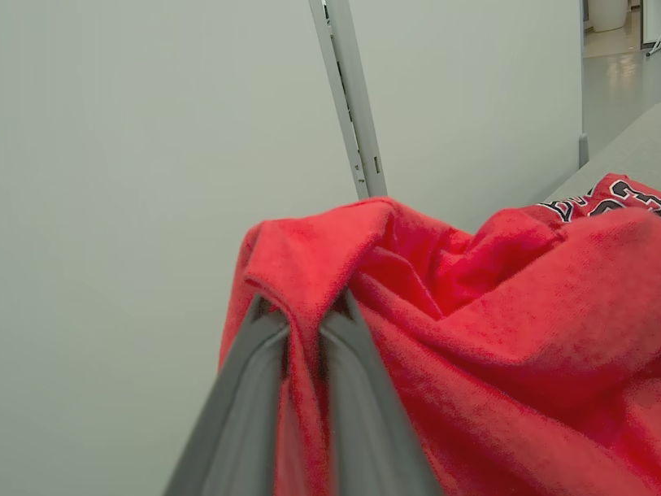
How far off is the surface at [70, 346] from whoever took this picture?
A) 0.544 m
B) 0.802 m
A) 0.544 m
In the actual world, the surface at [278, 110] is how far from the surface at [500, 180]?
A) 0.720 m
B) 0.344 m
A) 0.720 m
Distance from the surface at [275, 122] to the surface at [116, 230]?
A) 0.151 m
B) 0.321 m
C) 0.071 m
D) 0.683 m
B) 0.321 m
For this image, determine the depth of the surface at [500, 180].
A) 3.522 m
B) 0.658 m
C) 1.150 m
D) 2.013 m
C) 1.150 m
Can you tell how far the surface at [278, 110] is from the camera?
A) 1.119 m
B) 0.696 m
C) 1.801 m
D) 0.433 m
B) 0.696 m
